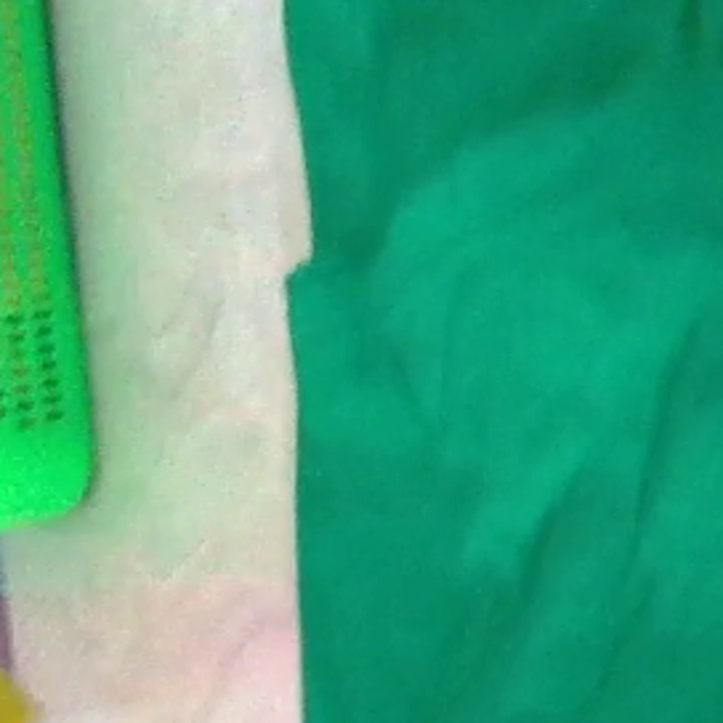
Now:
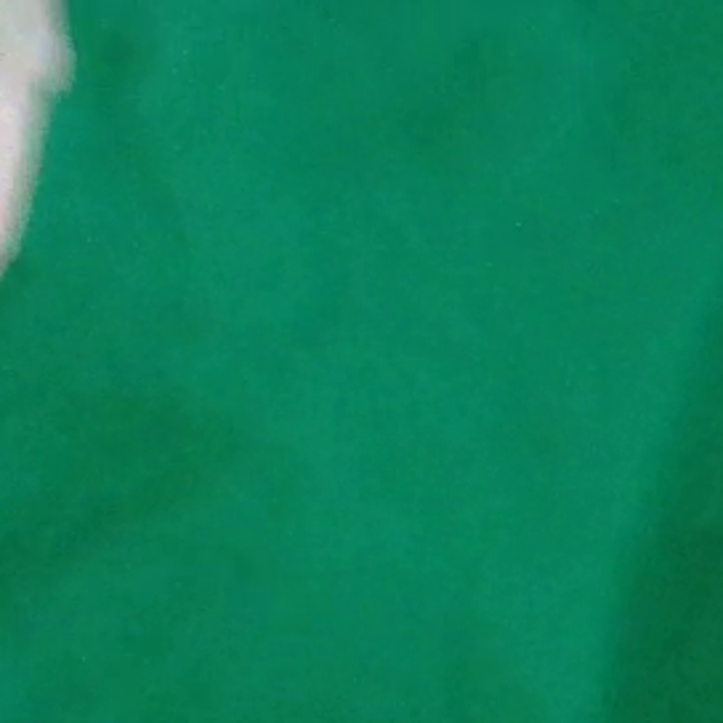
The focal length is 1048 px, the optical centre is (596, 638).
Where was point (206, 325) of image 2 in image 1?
out of view
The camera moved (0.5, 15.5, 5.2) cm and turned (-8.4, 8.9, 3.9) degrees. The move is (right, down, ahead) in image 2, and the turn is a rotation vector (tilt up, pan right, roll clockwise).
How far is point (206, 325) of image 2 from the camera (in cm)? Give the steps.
In image 1: out of view, so can't triangulate
Depth by eye ≈ 23.8 cm
